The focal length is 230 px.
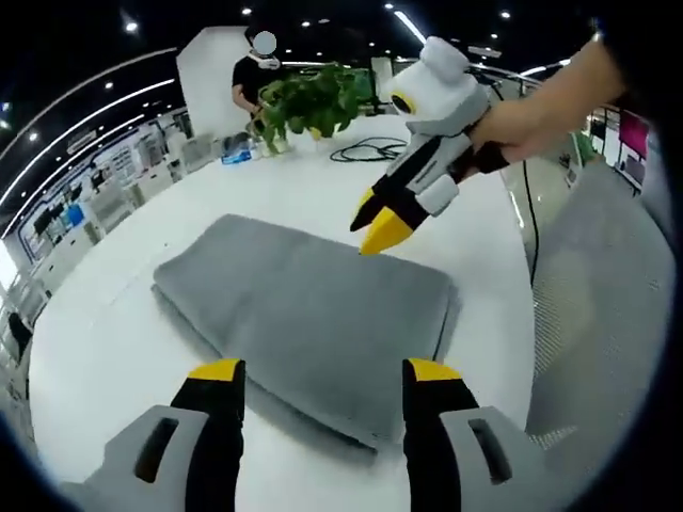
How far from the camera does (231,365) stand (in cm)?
9.1

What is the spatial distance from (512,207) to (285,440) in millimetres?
484

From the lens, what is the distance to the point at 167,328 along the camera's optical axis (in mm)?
218

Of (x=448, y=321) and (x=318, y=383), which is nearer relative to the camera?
(x=318, y=383)

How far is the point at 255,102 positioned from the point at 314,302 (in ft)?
5.287

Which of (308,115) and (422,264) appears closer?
(422,264)

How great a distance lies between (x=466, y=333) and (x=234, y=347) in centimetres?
21.3

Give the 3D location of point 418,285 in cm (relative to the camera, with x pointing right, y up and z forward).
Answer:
(8.4, -2.5, 20.9)

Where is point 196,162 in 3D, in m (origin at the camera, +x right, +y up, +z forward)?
(-1.603, 1.145, 2.140)

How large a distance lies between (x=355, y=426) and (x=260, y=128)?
768 millimetres

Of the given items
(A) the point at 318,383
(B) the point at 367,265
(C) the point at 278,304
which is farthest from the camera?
(B) the point at 367,265

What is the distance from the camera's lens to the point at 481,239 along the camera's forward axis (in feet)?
0.870

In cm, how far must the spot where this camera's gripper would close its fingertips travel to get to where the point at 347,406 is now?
5.4

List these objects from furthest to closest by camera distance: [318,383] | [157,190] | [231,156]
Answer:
[157,190], [231,156], [318,383]

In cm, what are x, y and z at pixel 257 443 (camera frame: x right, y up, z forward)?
(-5.8, -14.1, 12.4)

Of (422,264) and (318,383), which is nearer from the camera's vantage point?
(318,383)

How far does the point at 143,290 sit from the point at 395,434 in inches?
15.77

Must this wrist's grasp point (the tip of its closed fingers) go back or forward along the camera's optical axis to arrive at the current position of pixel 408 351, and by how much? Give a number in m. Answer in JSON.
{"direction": "forward", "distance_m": 0.036}

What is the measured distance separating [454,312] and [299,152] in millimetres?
710

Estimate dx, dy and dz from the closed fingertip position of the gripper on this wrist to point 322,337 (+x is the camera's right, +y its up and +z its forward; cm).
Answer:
(-0.6, -1.5, 5.9)

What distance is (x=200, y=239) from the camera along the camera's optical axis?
0.310m

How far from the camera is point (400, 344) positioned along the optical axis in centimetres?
16.7

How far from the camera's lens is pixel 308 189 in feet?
1.452

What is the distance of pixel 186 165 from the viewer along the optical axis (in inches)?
80.25

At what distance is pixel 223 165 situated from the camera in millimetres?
792

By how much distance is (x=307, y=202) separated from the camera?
39.9 cm

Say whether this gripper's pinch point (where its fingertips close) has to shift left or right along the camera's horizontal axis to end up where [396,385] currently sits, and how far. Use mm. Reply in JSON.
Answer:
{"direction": "right", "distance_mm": 48}
